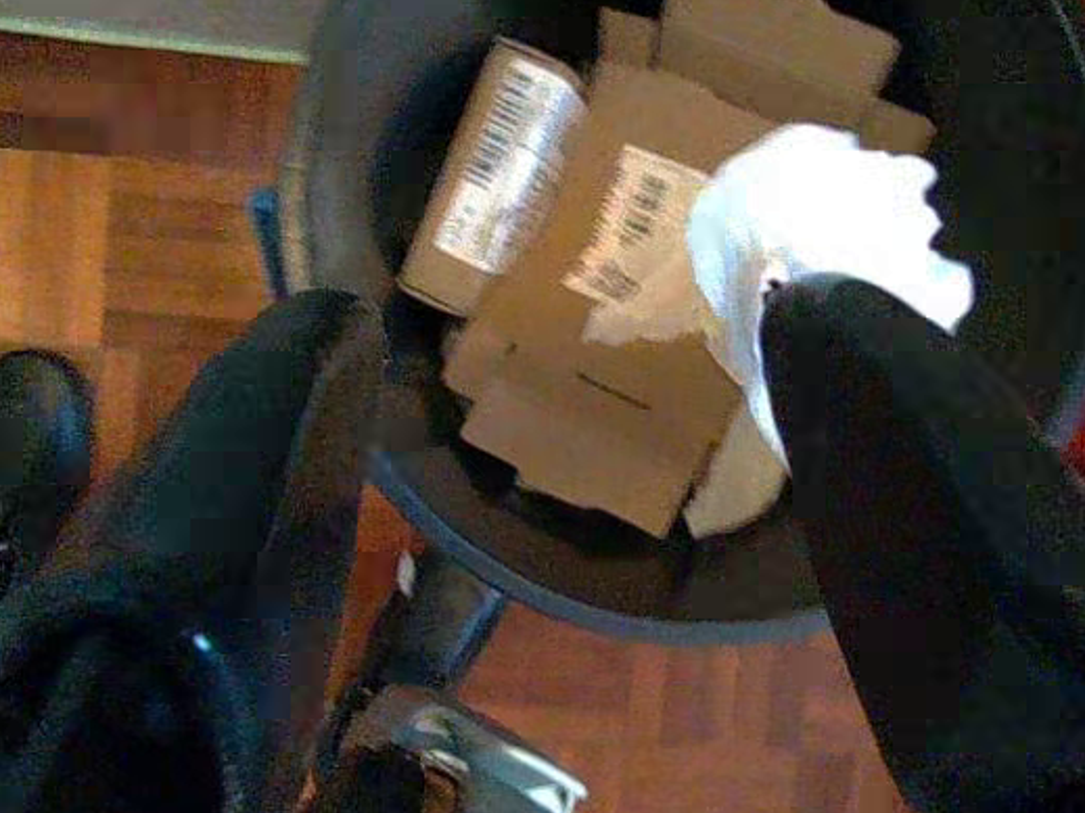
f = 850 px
width (the cardboard near x=490, y=197) (centimeters): 5.0
the cardboard near x=490, y=197 distance from viewpoint (centimeters): 37.8
approx. length of the cardboard near x=490, y=197 (centimeters): 12.3
